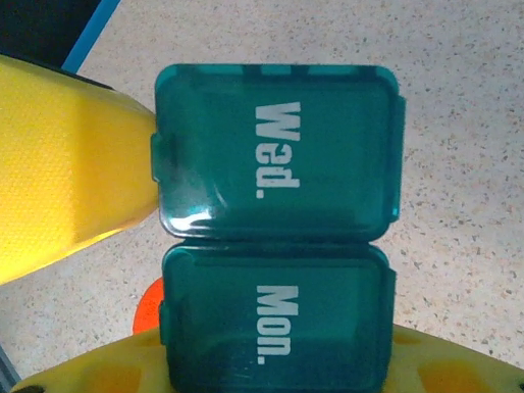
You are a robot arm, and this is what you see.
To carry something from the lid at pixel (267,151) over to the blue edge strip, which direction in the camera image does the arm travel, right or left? left
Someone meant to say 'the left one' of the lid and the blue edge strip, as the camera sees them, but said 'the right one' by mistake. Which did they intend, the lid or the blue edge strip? the blue edge strip
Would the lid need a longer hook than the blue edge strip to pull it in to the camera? no
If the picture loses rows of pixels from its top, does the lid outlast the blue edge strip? yes
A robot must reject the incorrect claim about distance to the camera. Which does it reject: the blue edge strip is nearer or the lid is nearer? the blue edge strip is nearer
